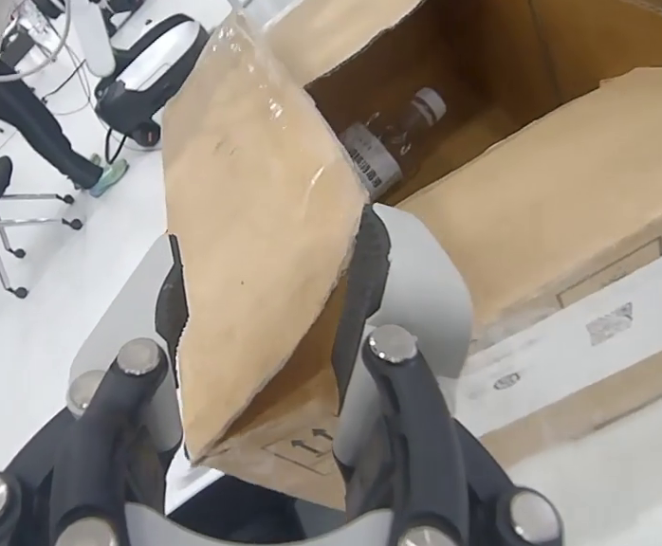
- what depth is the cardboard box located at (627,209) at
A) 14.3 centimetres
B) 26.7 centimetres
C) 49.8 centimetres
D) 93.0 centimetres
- A) 14.3 centimetres
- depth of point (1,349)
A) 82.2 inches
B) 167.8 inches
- A) 82.2 inches
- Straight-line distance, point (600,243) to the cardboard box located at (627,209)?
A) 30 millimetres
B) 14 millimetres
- B) 14 millimetres
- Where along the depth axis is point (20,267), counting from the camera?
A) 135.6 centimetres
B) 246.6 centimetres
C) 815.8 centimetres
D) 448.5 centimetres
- B) 246.6 centimetres
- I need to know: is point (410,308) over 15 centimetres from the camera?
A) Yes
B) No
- B) No
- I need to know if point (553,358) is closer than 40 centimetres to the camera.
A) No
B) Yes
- B) Yes
